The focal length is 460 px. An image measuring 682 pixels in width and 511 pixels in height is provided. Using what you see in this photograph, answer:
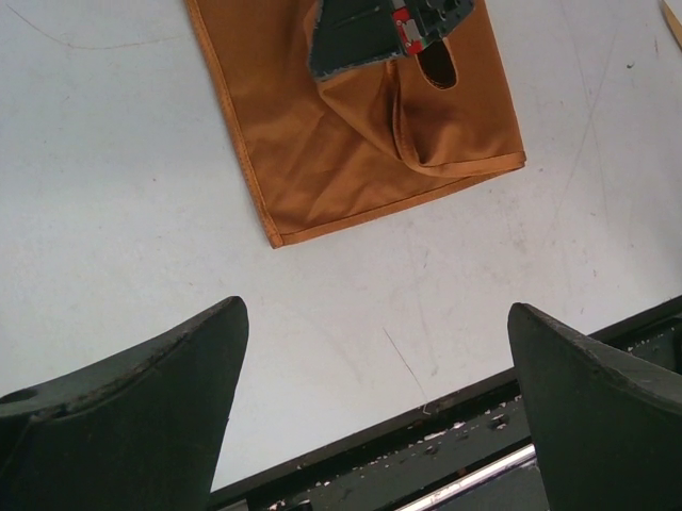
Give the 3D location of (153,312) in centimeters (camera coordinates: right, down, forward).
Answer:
(-12.2, 3.8, 31.1)

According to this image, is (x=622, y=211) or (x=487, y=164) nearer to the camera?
(x=487, y=164)

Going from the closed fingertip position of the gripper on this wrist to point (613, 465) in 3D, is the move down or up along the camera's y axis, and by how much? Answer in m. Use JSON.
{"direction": "down", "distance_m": 0.020}

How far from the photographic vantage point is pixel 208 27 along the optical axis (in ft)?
1.040

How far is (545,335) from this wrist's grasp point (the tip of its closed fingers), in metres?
0.055

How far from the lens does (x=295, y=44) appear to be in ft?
1.099

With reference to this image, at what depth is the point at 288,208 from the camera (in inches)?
13.19

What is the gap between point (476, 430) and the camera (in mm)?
389

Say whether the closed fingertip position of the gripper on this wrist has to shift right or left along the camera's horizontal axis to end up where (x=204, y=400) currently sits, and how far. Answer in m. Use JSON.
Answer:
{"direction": "left", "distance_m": 0.046}

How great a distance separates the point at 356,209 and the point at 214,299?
0.122 meters

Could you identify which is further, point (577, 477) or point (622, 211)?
point (622, 211)

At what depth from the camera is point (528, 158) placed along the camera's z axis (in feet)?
1.321

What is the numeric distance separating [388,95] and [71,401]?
31.9 cm

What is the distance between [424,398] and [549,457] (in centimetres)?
27.4

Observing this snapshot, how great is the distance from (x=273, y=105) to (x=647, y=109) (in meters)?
0.388

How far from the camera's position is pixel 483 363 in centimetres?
39.2

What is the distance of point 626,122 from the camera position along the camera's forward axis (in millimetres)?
440

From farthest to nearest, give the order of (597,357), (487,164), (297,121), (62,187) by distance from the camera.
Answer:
(487,164) → (297,121) → (62,187) → (597,357)

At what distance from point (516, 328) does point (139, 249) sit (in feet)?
0.828

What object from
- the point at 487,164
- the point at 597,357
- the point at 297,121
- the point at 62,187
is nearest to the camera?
the point at 597,357

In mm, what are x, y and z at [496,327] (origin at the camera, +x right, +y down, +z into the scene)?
(138, 64, 395)

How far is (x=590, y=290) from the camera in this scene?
0.430m

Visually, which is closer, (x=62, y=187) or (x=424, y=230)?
(x=62, y=187)

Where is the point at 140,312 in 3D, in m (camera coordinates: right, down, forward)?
(-0.130, 0.037, 0.308)

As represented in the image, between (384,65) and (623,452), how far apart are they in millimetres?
324

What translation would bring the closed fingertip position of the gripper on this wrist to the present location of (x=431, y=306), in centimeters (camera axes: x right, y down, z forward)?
(6.4, 2.4, 22.6)

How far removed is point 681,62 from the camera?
0.464 meters
